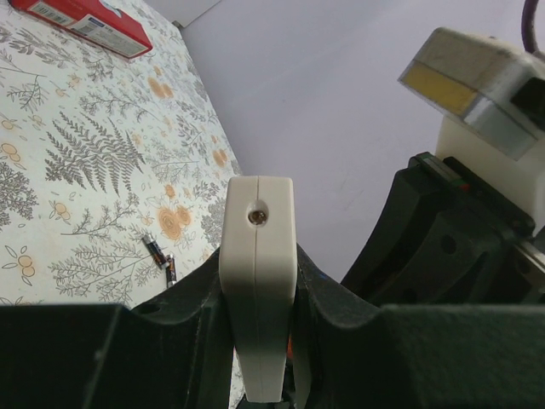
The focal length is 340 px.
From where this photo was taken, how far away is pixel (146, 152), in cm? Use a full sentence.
The depth of pixel (146, 152) is 45.2 centimetres.

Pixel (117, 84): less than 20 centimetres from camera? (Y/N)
N

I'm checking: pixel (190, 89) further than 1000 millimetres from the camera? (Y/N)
N

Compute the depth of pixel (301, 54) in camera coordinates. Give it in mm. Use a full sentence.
The camera is separated from pixel (301, 54) by 783 millimetres.

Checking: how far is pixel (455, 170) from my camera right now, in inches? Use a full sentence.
From where the picture was taken, pixel (455, 170) is about 6.1 inches away.

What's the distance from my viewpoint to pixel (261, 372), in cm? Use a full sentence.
In this image, the depth of pixel (261, 372) is roughly 14.1 centimetres.

